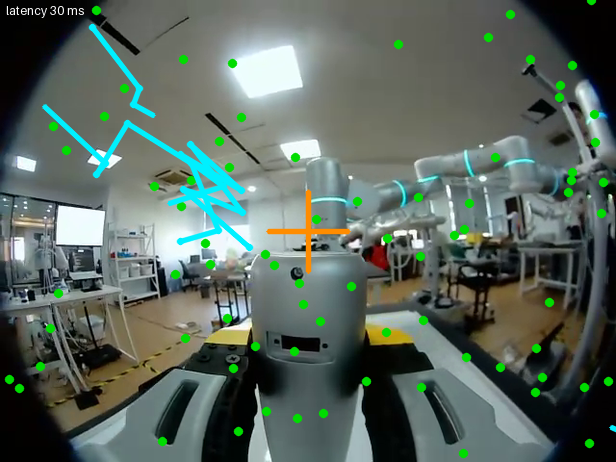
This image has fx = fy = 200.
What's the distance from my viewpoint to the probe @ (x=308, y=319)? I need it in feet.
0.2

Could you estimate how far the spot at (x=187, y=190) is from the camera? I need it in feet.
13.6

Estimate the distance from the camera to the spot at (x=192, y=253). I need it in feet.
17.0

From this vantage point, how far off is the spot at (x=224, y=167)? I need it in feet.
11.7

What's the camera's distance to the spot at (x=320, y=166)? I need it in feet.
1.6

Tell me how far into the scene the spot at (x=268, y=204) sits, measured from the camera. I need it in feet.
16.9

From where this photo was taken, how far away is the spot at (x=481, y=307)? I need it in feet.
5.6

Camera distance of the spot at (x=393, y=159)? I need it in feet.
12.1

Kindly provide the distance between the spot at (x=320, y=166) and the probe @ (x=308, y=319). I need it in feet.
1.5

